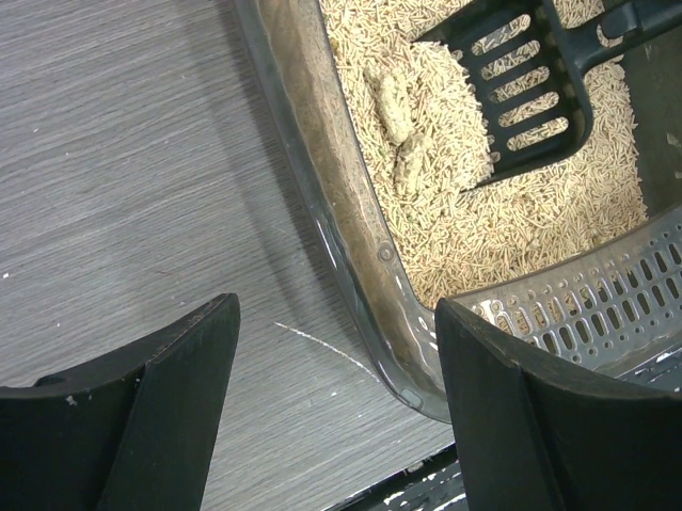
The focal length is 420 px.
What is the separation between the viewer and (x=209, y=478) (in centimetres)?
26.0

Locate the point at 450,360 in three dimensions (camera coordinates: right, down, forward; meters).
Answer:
(0.034, 0.032, 0.128)

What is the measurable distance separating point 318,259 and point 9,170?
0.625 feet

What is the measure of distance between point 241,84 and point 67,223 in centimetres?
13.6

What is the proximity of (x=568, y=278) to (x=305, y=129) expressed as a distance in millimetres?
159

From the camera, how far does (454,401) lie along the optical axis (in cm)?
12.4

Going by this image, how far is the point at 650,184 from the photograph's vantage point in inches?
11.70

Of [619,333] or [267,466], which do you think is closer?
[619,333]

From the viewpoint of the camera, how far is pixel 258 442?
26.5 centimetres

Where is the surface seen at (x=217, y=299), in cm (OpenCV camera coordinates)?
(-4.1, 1.4, 13.8)

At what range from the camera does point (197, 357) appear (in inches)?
4.26

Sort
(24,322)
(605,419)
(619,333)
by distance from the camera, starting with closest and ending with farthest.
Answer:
(605,419) < (619,333) < (24,322)

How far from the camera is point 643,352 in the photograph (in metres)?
0.224

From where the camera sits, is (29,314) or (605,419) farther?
(29,314)

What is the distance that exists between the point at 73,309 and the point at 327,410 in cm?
16.8

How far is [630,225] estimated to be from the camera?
0.979 ft

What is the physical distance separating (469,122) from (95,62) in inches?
9.32

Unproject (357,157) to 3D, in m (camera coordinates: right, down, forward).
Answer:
(0.007, -0.044, 0.188)

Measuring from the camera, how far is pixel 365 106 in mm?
253

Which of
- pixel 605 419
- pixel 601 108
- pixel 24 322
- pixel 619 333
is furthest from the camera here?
pixel 601 108

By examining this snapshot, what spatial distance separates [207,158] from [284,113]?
0.274 feet

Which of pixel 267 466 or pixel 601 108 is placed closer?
pixel 267 466

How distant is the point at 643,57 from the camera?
0.918 feet
